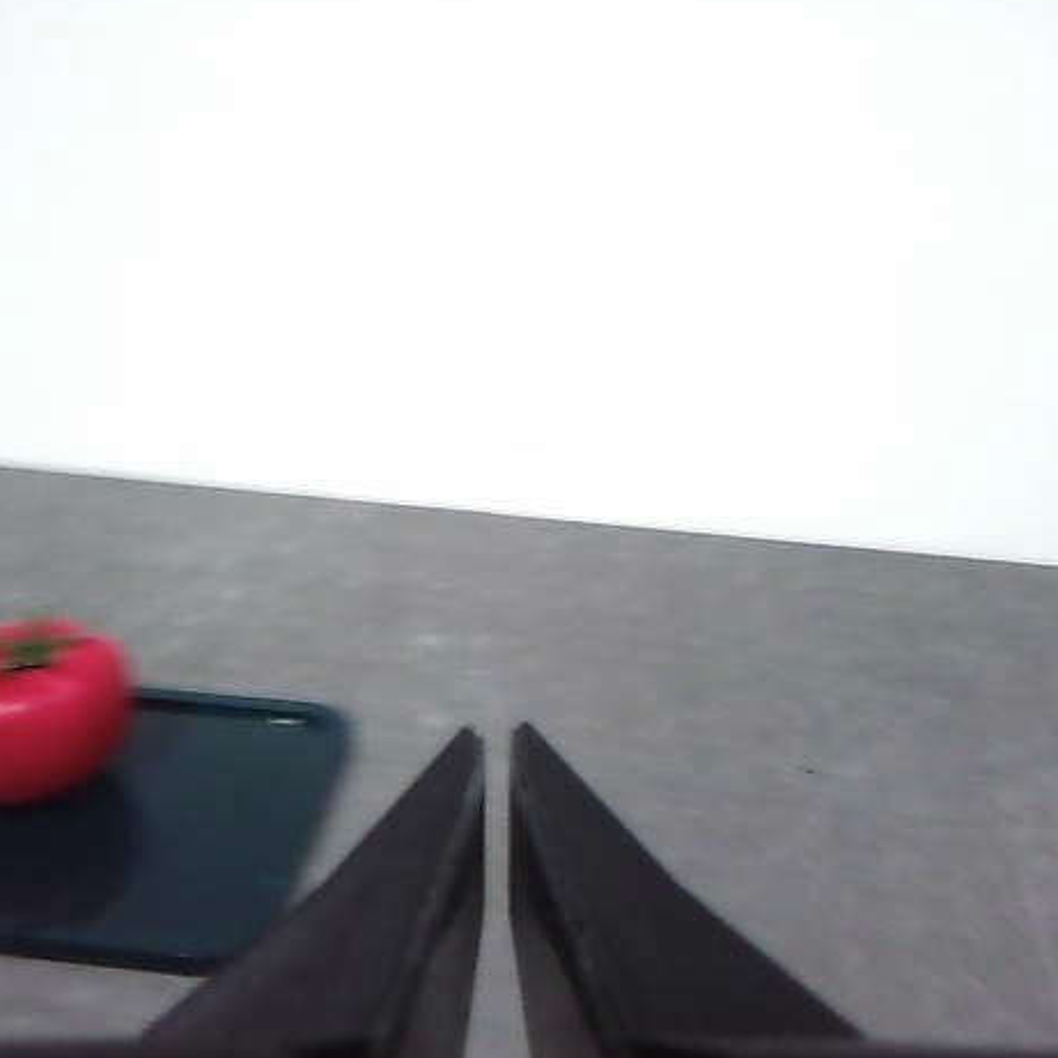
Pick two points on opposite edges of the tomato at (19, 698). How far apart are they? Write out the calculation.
Actual span ≈ 7.3 cm
Edge pixels: (1, 626), (43, 795)
Span in the image = sqrt((43 - 1)^2 + (795 - 626)^2) = 174 px
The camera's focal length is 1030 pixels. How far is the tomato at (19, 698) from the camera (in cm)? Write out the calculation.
Distance = focal length * actual span / span in the image = 1030 * 7.3 / 174 = 43.2 cm
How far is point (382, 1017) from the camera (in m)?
0.07
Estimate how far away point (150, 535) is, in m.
0.69
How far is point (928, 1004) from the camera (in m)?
0.38
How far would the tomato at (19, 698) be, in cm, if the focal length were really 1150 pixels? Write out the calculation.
Distance = focal length * actual span / span in the image = 1150 * 7.3 / 174 = 48.2 cm
